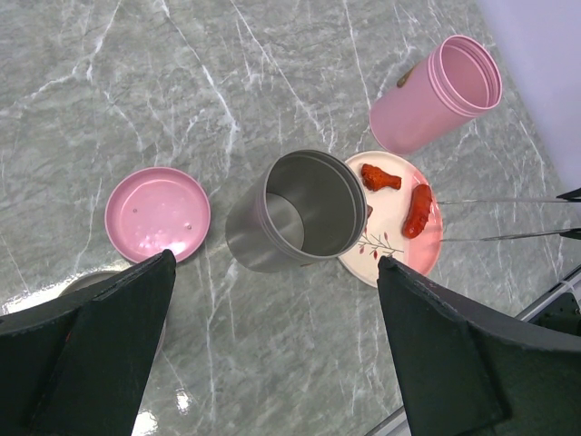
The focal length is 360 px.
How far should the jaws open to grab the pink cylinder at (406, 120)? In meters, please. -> 0.099 m
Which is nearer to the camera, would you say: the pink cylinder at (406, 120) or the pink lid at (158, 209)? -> The pink lid
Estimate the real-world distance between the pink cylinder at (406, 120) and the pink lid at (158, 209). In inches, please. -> 14.1 in
